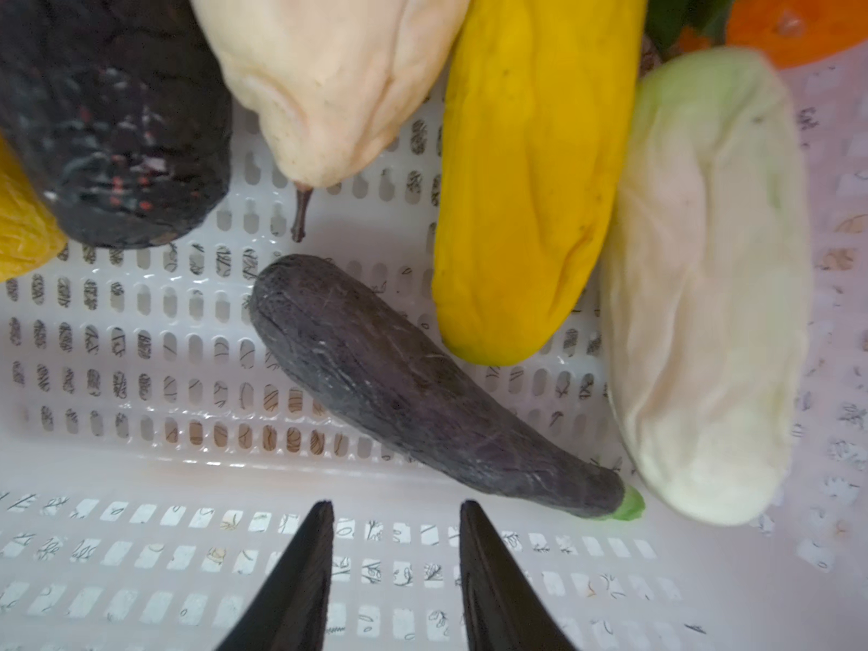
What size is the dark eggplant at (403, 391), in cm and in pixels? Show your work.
Real size: about 13.4 cm
Endpoints: (255, 280), (565, 512)
Size in pixels = sqrt((565 - 255)^2 + (512 - 280)^2) = 387 px
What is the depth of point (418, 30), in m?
0.074
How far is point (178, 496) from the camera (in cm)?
15.3
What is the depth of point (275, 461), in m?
0.153
